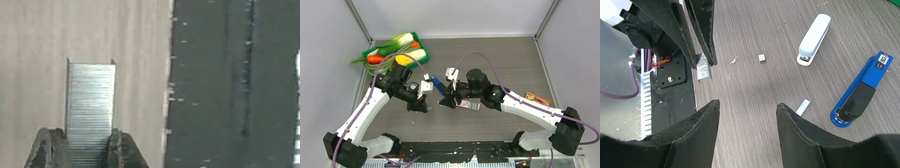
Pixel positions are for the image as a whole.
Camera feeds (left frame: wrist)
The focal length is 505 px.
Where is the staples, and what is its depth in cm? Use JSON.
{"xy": [90, 105], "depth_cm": 13.5}
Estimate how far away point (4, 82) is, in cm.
32.1
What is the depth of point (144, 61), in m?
0.343
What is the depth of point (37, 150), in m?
0.122
